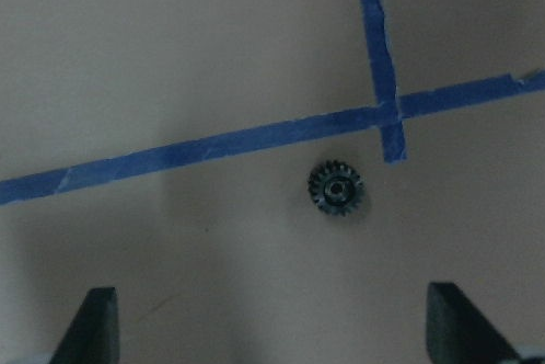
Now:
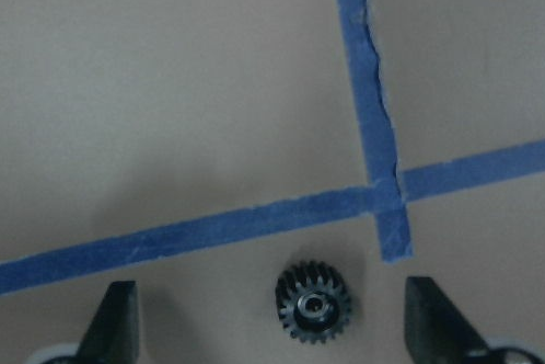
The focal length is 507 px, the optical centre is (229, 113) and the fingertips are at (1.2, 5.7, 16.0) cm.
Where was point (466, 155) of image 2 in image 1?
[444, 85]
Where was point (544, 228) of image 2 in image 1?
[500, 140]
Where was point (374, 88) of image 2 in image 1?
[381, 36]
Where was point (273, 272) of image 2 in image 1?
[307, 167]
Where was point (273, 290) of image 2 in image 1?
[307, 180]
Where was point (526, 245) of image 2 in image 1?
[488, 152]
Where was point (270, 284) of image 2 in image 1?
[305, 176]
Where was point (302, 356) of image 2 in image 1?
[329, 225]
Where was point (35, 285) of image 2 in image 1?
[136, 175]
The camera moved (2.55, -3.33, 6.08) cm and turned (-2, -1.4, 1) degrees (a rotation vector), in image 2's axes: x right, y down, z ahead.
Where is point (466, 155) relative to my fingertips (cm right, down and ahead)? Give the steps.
Match in image 1: (444, 85)
Lens distortion: small
Without the rotation = (444, 85) rotated by (2, 1.4, -1) degrees = (459, 63)
Disparity in y = 63 − 155 = -92 px
Pixels from centre = 63 − 113 = -50 px
Depth = (focal length × move down − pixels from centre × move ahead) / disparity = (507 × (-3.33) − (-50) × 6.08) / (-92) = (-1688.31 − (-304)) / (-92) = -1384.31 / (-92) = 15.0 cm
Right of the camera = (x − centre x) × depth / focal length = (466 − 229) × 15.0 / 507 = 7.0 cm
Down from the camera = (y − centre y) × depth / focal length = (155 − 113) × 15.0 / 507 = 1.2 cm
Offset = (right, down, depth) − fingertips = (7.0, 1.2, 15.0) − (1.2, 5.7, 16.0) = (5.8, -4.5, -1.0) cm
Between the fingers? no
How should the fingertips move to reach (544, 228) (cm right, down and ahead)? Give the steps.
Match in image 1: (500, 140)
Lens distortion: small
Without the rotation = (500, 140) rotated by (2, 1.4, -1) degrees = (516, 118)
Disparity in y = 118 − 228 = -110 px
Pixels from centre = 118 − 113 = 5 px
Depth = (focal length × move down − pixels from centre × move ahead) / disparity = (507 × (-3.33) − 5 × 6.08) / (-110) = (-1688.31 − 30.4) / (-110) = -1718.71 / (-110) = 15.6 cm
Right of the camera = (x − centre x) × depth / focal length = (544 − 229) × 15.6 / 507 = 9.7 cm
Down from the camera = (y − centre y) × depth / focal length = (228 − 113) × 15.6 / 507 = 3.5 cm
Offset = (right, down, depth) − fingertips = (9.7, 3.5, 15.6) − (1.2, 5.7, 16.0) = (8.5, -2.2, -0.4) cm
Between the fingers? no
